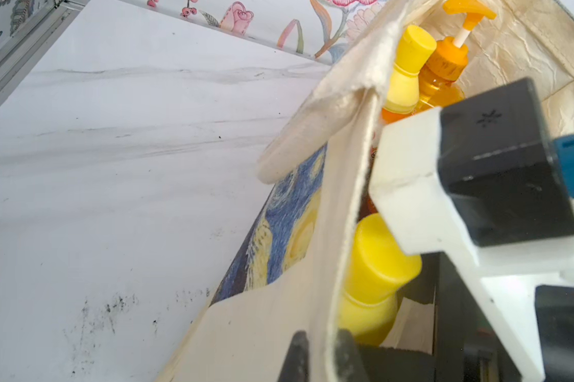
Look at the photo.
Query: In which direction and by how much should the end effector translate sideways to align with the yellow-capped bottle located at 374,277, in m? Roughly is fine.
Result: It comes to 0.02 m right.
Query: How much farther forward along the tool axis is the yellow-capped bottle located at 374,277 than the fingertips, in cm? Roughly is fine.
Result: Around 3 cm to go.
